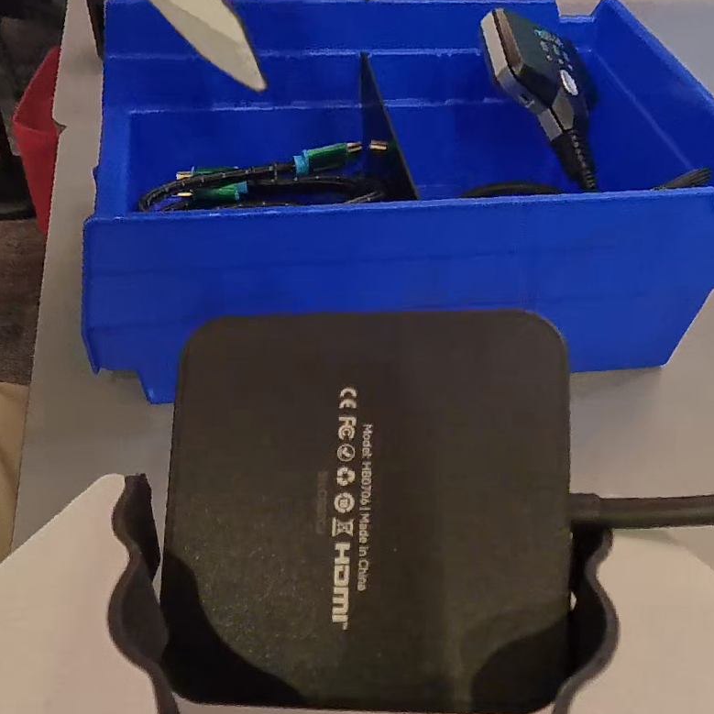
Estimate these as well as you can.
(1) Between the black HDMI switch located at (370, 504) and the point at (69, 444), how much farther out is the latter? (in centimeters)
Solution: Just about 23.3 cm.
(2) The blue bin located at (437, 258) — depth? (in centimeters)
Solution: That's 32.1 cm.
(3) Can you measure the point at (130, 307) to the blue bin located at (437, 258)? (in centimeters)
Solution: It's about 12.6 cm.
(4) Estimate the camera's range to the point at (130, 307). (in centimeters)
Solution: 31.5 cm or so.
